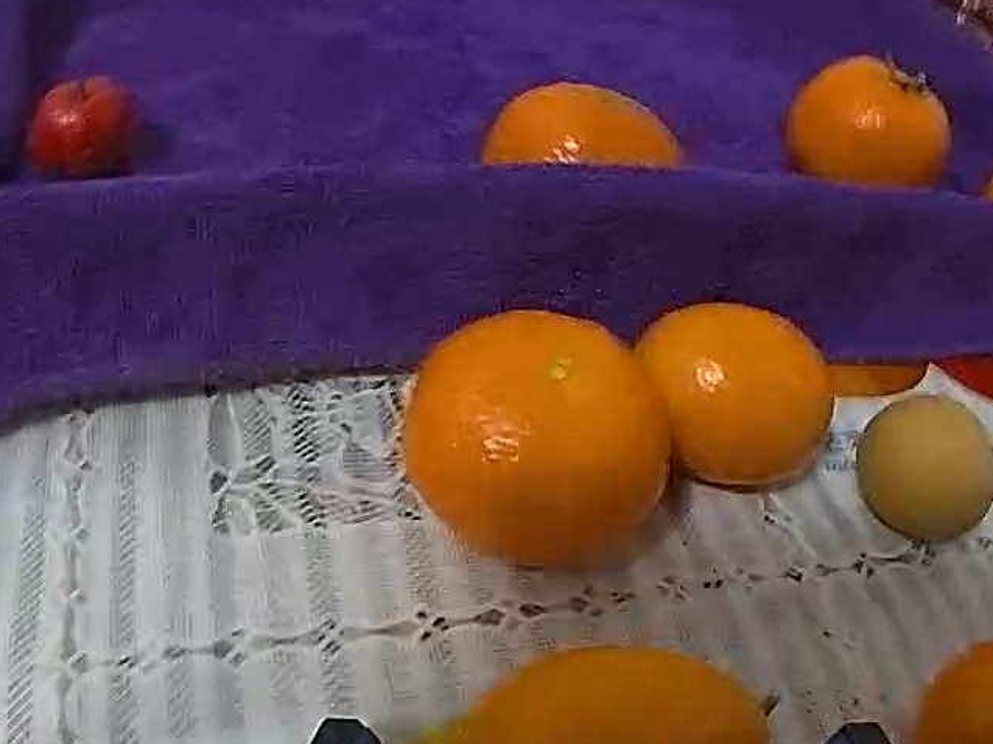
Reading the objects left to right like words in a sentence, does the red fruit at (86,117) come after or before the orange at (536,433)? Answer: before
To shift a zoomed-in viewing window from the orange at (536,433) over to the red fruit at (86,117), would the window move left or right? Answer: left
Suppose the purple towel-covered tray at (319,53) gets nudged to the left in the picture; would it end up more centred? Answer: no
